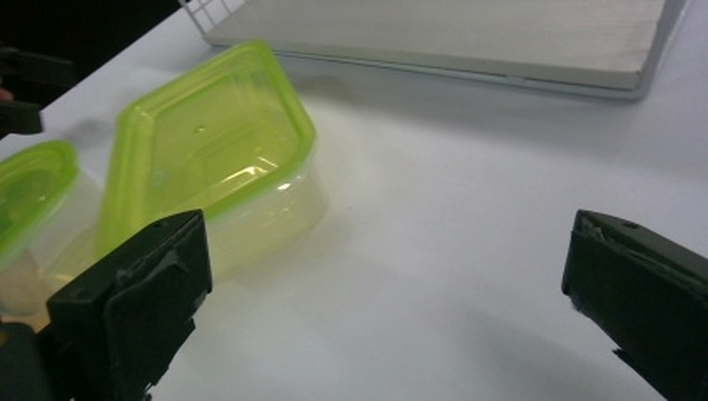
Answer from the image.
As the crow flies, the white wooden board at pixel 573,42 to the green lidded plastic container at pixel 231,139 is 8 inches.
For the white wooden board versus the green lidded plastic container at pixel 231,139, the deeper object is the green lidded plastic container.
